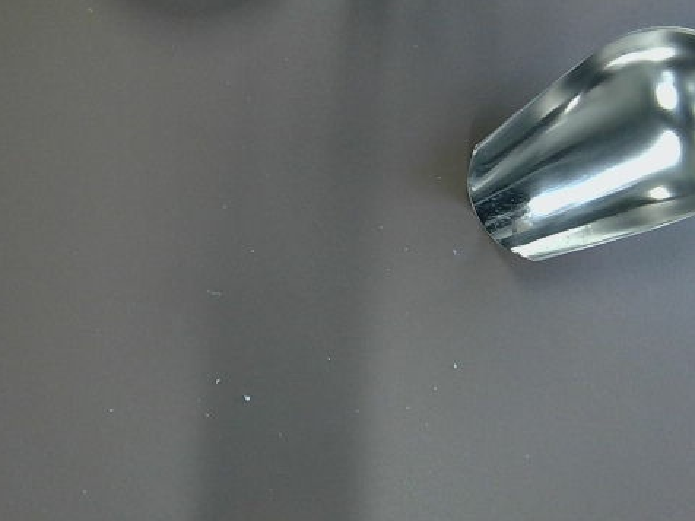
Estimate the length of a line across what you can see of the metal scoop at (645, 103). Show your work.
True size ≈ 10.1 cm
Endpoints: (625, 35), (680, 220)
Size in pixels = √((680 − 625)² + (220 − 35)²) = 193 px
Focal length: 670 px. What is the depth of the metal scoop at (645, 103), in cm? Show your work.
Depth = focal length × true size ÷ size in pixels = 670 × 10.1 ÷ 193 = 35.1 cm
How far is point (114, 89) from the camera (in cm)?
40.3
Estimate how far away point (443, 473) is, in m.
0.37
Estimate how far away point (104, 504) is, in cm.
38.3
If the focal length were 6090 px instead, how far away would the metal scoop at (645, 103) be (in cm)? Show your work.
Depth = focal length × true size ÷ size in pixels = 6090 × 10.1 ÷ 193 = 318.7 cm
